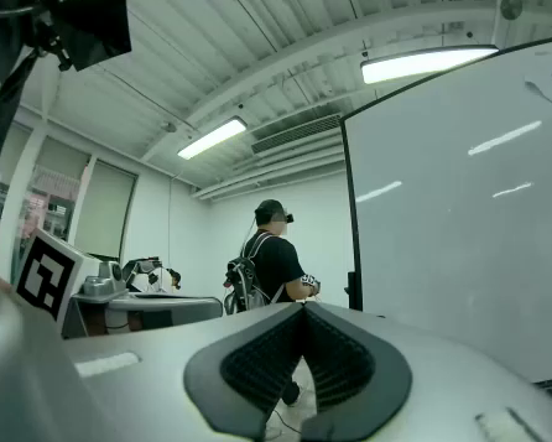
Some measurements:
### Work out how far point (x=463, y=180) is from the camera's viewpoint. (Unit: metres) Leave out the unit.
0.308

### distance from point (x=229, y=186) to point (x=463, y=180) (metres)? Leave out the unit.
3.445

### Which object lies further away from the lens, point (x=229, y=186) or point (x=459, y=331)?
point (x=229, y=186)

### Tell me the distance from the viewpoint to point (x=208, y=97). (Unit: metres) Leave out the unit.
1.789

